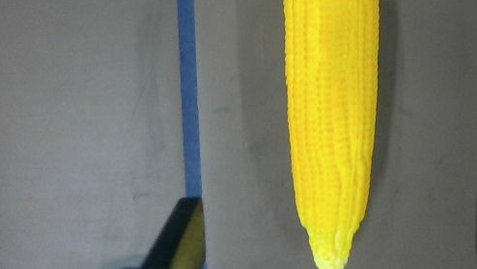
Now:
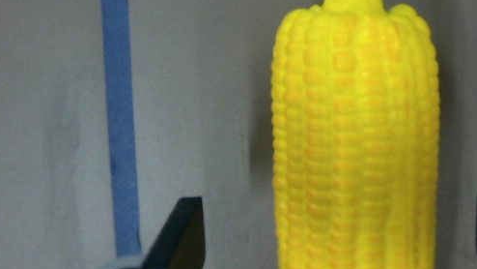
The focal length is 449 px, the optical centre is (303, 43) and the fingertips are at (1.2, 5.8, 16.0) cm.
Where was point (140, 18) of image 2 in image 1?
out of view
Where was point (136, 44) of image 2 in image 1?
out of view
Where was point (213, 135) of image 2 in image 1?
[244, 38]
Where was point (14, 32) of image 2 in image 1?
out of view
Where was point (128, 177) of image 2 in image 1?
[191, 65]
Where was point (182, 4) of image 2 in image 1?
out of view
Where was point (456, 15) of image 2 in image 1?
out of view
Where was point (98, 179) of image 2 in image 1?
[171, 66]
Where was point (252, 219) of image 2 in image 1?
[268, 89]
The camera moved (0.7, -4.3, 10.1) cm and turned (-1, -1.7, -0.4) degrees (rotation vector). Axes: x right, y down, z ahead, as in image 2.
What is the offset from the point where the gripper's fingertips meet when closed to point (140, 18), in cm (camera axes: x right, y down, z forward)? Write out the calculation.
In image 1: out of view, so can't triangulate
Estimated depth ≈ 16.5 cm
Right of the camera = (x − centre x) × depth / focal length = (140 − 303) × 16.5 / 449 = -6.0 cm
Down from the camera = (y − centre y) × depth / focal length = (18 − 43) × 16.5 / 449 = -0.9 cm
From the fingertips = (right, down, depth) − fingertips = (-6.0, -0.9, 16.5) − (1.2, 5.8, 16.0) = (-7.2, -6.7, 0.5) cm
Would the fingertips close on that exact spot? no
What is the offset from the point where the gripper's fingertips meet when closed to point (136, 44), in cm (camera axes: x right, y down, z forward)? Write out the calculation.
In image 1: out of view, so can't triangulate
Estimated depth ≈ 16.6 cm
Right of the camera = (x − centre x) × depth / focal length = (136 − 303) × 16.6 / 449 = -6.2 cm
Down from the camera = (y − centre y) × depth / focal length = (44 − 43) × 16.6 / 449 = 0.0 cm
From the fingertips = (right, down, depth) − fingertips = (-6.2, 0.0, 16.6) − (1.2, 5.8, 16.0) = (-7.4, -5.8, 0.6) cm
Would the fingertips close on that exact spot? no
